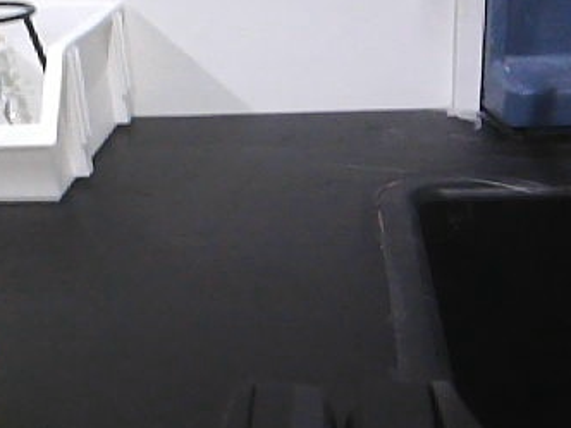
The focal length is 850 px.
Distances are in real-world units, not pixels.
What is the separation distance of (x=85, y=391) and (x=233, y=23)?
462mm

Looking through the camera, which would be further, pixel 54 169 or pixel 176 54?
pixel 176 54

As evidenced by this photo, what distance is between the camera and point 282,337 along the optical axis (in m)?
0.470

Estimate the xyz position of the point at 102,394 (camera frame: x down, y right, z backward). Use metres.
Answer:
(0.090, -0.091, -0.431)

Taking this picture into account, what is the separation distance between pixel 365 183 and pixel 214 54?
24.3 centimetres

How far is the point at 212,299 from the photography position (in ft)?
1.677

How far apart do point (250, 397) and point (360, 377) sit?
327mm

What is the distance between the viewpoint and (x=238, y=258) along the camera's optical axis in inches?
21.96

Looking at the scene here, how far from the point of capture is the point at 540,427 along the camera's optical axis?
0.700 meters

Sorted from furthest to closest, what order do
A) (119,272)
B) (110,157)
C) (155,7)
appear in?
(155,7) → (110,157) → (119,272)

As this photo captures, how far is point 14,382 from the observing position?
17.52 inches

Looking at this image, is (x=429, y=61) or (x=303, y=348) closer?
(x=303, y=348)

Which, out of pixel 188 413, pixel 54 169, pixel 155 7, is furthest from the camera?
pixel 155 7

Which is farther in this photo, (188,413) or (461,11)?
(461,11)

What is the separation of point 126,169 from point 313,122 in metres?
0.190

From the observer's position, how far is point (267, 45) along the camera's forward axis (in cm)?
81.4

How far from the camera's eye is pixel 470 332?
67.0 cm

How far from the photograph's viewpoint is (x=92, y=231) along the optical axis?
610 mm

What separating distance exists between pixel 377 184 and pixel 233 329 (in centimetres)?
22.6

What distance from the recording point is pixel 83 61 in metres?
0.685

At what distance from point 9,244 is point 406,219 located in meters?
0.275

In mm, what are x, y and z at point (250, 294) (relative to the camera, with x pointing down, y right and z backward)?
(49, -21, -515)

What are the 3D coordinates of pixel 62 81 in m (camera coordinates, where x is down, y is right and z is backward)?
(-0.096, -0.161, -0.631)
